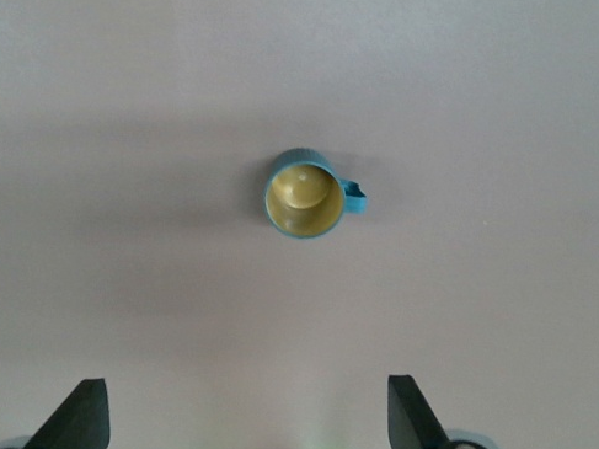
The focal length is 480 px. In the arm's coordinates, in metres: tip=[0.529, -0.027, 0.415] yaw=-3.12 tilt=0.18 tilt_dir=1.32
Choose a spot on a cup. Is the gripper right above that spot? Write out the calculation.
Cup: at (304, 196)
Spot straight below the gripper: (282, 169)
Error right in the image ≈ 0.024 m
Error up in the image ≈ -0.040 m
Image right, in the arm's axes = (cos(yaw), sin(yaw)) = (cos(-3.12), sin(-3.12)) = (-1.000, -0.022)
Image up, in the arm's axes = (-sin(yaw), cos(yaw)) = (0.022, -1.000)
Move = error right × image right + error up × image up = 0.024 × (-1.000, -0.022) + (-0.040) × (0.022, -1.000) = (-0.025, 0.039) m
Target = tip + move = (0.529, -0.027) + (-0.025, 0.039) = (0.504, 0.012) m
Length of the move = √((-0.025)² + 0.039²) = 0.046 m
Lined up (within 0.02 m)? 0.046 ≥ 0.02, so no
